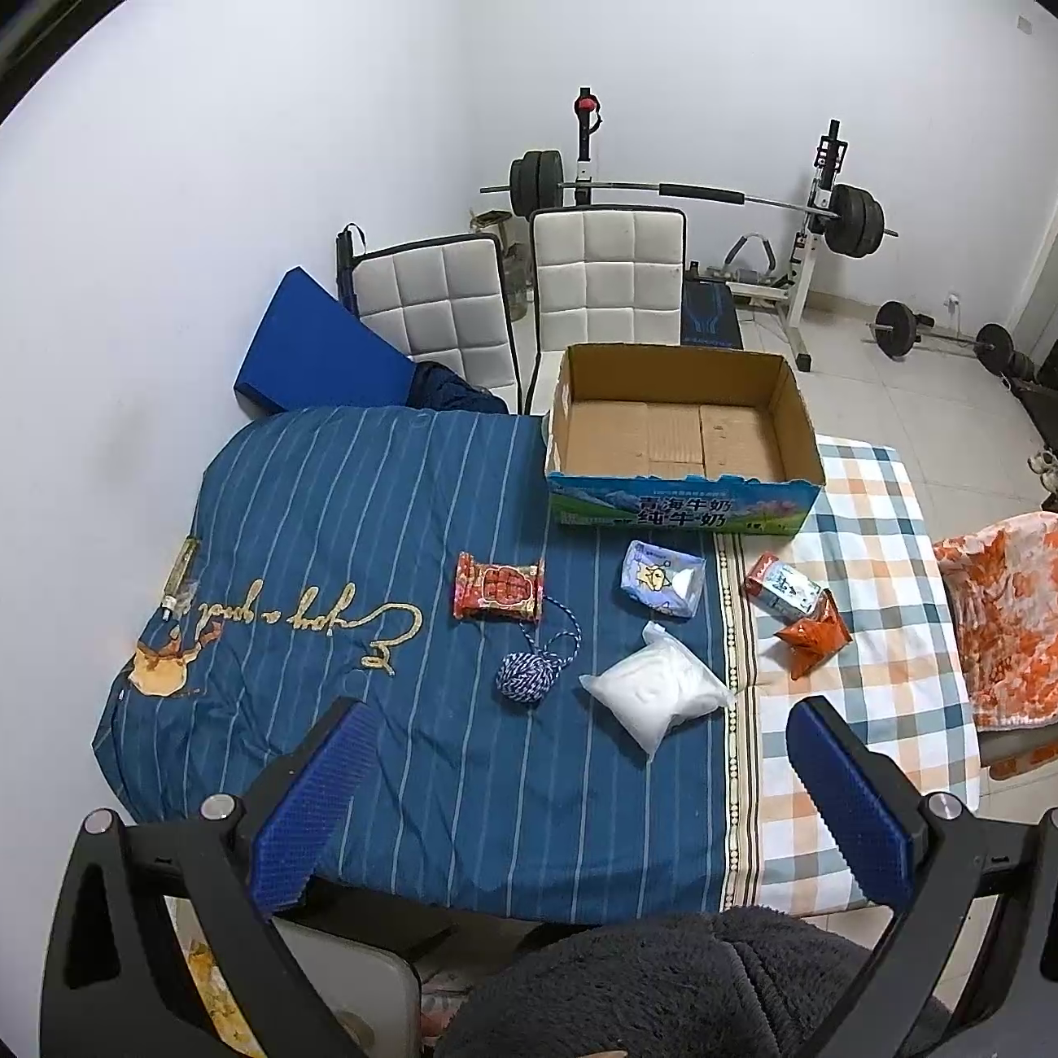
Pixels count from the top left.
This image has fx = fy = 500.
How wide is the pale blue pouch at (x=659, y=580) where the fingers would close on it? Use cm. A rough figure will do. Looks like 9 cm.
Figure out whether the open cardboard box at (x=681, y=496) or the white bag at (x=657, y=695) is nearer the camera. That's the white bag.
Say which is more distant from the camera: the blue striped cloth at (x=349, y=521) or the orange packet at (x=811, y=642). I think the blue striped cloth.
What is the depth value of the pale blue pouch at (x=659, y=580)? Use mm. The depth is 527 mm.
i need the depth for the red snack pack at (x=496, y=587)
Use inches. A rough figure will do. It's about 21 in away.
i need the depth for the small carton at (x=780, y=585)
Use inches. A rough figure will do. The depth is 21 in.
